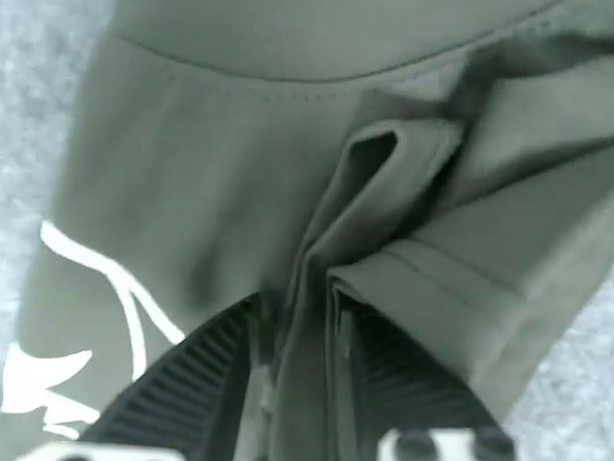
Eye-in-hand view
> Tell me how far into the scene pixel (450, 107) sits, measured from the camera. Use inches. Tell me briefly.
In camera coordinates, pixel (450, 107) has a depth of 5.5 inches.
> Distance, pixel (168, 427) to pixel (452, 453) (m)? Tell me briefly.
The distance from pixel (168, 427) to pixel (452, 453) is 0.049 metres.
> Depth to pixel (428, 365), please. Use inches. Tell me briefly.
From the viewpoint of this photo, pixel (428, 365) is 3.9 inches away.
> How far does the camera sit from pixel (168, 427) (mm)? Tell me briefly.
Pixel (168, 427) appears at a camera distance of 85 millimetres.
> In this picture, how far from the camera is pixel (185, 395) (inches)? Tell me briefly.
In this image, the depth of pixel (185, 395) is roughly 3.7 inches.
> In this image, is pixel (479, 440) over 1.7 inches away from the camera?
Yep.
